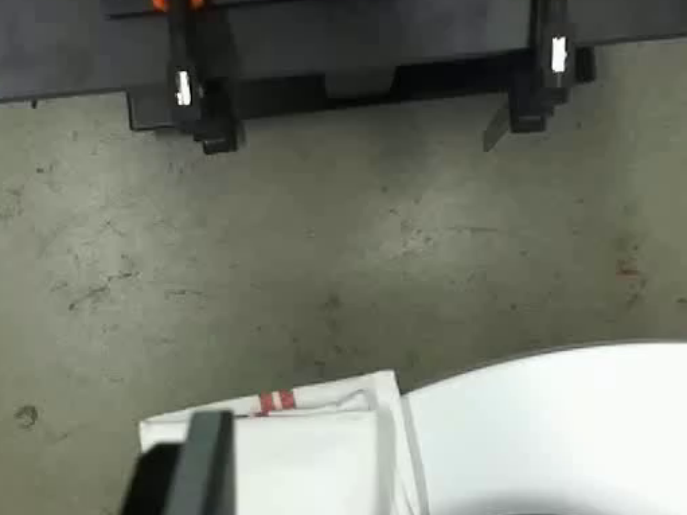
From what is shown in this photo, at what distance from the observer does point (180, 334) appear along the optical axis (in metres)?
1.41

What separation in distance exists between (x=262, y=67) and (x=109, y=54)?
0.09 metres

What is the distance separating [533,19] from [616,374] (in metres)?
0.23

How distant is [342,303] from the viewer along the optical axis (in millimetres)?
1392

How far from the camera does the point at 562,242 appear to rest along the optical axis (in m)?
1.38

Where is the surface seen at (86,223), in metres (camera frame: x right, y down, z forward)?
(-0.367, -0.047, 1.407)

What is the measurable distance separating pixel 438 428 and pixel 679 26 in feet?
0.95

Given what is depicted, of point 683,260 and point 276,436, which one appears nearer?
point 276,436

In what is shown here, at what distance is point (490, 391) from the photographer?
0.65 metres

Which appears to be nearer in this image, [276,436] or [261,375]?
[276,436]

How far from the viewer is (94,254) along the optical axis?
1.41 metres

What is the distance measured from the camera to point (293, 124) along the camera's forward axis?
138.8 cm

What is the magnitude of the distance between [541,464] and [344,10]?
0.32 metres

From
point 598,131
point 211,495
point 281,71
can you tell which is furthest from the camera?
point 598,131

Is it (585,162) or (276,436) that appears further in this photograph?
(585,162)

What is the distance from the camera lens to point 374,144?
4.535 feet

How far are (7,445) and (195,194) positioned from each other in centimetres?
46.5

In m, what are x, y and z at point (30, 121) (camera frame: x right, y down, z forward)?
(-0.446, -0.192, 1.409)

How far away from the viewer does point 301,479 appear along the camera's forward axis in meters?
0.64

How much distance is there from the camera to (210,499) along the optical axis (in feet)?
0.41

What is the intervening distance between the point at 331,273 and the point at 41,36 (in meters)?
0.82

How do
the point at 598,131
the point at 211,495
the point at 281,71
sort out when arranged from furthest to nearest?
1. the point at 598,131
2. the point at 281,71
3. the point at 211,495

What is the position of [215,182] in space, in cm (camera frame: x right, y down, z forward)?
(-18.0, -10.5, 139.6)
